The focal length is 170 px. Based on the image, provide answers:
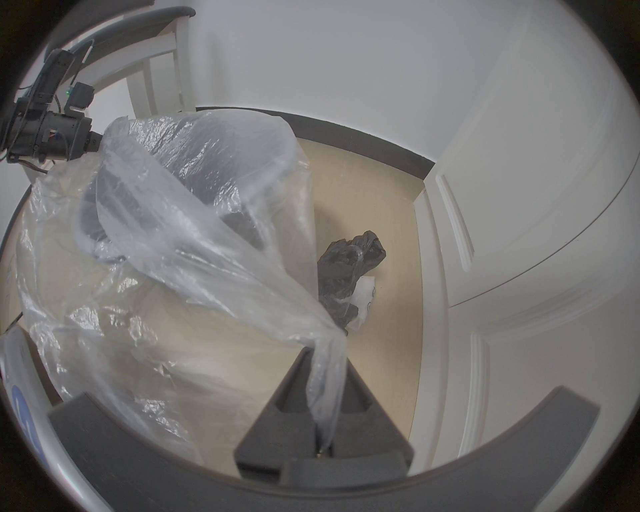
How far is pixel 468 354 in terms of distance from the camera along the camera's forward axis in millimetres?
176

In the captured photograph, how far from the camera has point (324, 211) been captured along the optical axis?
1.418 feet

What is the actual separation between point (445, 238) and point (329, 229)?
0.259 meters

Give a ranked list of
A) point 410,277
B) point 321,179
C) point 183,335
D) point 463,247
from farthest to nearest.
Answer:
1. point 321,179
2. point 410,277
3. point 463,247
4. point 183,335

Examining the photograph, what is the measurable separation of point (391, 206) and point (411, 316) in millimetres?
329

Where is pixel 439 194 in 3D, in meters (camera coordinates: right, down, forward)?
(0.294, -0.155, 0.363)

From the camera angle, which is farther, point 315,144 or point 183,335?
point 315,144

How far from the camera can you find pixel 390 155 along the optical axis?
59.6cm

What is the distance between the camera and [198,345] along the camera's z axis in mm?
222

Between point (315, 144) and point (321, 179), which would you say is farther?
point (315, 144)

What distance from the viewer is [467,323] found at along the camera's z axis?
0.199 metres

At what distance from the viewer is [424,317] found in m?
0.324

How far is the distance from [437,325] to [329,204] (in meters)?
0.377

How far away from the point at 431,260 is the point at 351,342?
0.261 meters

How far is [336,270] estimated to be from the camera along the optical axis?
0.185 meters

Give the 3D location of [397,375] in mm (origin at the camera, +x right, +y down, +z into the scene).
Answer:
(141, 221, 264)

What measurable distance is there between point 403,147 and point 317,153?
1.088 ft

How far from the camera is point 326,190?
47.5cm

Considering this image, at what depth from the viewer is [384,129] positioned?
0.523 m

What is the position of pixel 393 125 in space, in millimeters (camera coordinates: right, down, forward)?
(261, -474, 500)

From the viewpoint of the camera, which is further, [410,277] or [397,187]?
[397,187]

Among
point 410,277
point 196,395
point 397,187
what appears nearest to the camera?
point 196,395

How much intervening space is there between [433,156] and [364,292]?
25.49 inches
